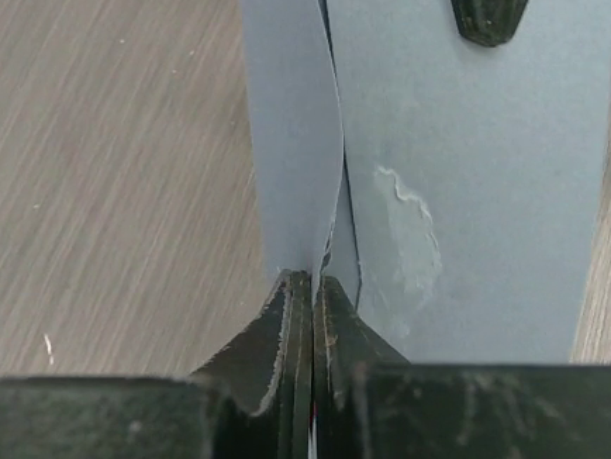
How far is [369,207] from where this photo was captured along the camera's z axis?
0.482ft

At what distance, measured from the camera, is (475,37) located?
0.129m

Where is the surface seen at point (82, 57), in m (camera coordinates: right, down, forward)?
(-0.189, -0.146, 0.469)

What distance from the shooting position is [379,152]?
0.142 metres

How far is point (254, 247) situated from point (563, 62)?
11.52 inches

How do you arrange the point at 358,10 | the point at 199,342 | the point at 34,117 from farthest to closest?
the point at 34,117
the point at 199,342
the point at 358,10

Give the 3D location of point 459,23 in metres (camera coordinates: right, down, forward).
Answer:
(0.037, -0.049, 0.129)

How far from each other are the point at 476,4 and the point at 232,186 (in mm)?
314

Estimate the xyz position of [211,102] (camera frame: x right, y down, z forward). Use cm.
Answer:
(-7.5, -10.2, 44.2)

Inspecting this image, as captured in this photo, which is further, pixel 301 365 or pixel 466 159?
pixel 466 159

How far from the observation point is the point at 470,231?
0.157 m

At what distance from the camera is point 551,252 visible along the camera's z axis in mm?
167

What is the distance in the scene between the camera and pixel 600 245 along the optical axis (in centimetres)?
37.6

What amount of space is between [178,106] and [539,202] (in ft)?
1.136

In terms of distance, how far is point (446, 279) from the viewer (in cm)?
16.2

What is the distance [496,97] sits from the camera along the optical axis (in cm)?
14.1

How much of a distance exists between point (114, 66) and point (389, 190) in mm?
386

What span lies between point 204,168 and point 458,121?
30.9 centimetres

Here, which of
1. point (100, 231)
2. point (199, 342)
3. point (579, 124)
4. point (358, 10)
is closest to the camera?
point (358, 10)

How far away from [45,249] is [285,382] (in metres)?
0.403

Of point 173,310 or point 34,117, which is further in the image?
point 34,117

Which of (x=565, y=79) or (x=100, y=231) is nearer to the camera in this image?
(x=565, y=79)

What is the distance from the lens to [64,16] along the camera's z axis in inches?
18.99
